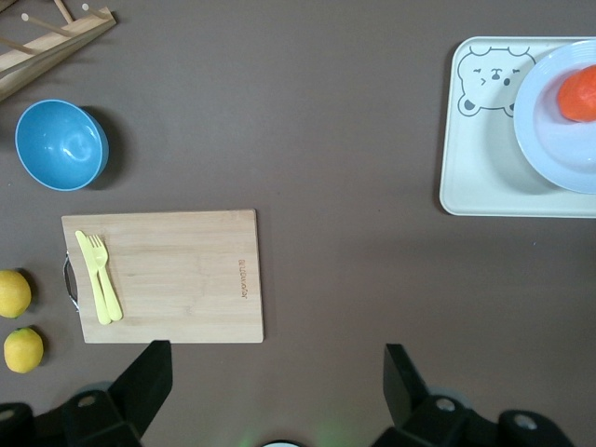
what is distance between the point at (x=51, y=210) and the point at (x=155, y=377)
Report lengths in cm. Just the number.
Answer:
61.3
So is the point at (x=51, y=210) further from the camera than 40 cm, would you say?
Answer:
Yep.
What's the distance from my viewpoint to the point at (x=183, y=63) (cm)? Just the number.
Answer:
55.5
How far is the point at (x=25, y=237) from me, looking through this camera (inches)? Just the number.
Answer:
24.7
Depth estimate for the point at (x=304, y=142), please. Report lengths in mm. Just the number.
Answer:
574
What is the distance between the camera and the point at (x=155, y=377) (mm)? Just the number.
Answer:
136
